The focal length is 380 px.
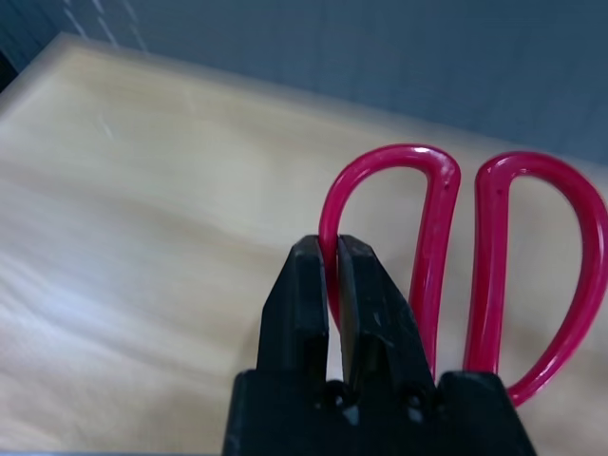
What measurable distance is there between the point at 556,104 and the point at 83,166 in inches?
9.98

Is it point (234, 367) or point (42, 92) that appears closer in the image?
point (234, 367)

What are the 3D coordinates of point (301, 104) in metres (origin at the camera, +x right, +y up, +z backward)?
(0.000, 0.078, -0.237)

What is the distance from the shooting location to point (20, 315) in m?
0.166

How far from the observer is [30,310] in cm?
16.7

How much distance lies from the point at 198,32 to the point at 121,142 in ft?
0.260

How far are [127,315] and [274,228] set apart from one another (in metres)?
0.079

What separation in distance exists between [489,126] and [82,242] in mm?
227

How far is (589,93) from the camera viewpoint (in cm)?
17.9

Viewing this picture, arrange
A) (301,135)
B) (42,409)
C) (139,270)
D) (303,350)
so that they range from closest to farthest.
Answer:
(303,350) < (42,409) < (139,270) < (301,135)

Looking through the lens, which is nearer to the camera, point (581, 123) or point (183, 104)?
point (581, 123)

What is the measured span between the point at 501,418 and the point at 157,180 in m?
0.192

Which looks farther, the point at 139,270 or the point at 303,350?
the point at 139,270

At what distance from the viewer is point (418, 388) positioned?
0.064 m

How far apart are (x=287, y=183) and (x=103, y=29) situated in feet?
0.535

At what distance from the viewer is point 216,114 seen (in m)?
0.231

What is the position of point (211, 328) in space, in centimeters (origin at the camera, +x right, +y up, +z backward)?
(-4.0, -4.4, -16.6)

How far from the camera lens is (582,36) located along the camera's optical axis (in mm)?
160

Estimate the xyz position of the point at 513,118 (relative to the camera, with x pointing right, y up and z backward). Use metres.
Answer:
(0.116, 0.060, -0.203)

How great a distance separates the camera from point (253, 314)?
16.9 centimetres

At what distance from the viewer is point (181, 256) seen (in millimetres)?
182

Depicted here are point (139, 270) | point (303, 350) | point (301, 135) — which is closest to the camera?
point (303, 350)

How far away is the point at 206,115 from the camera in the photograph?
0.230 meters
